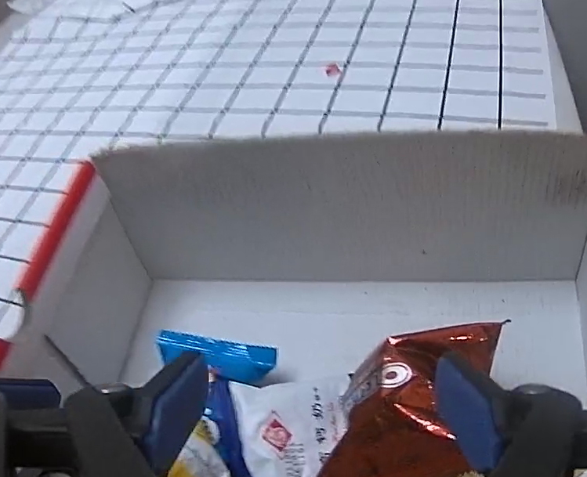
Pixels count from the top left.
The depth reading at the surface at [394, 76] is 50.3 cm.
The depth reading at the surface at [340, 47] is 55.3 cm.
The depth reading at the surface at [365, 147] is 28.3 cm.
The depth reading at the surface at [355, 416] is 23.7 cm.
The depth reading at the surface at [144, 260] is 37.2 cm.
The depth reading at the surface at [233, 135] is 48.6 cm.
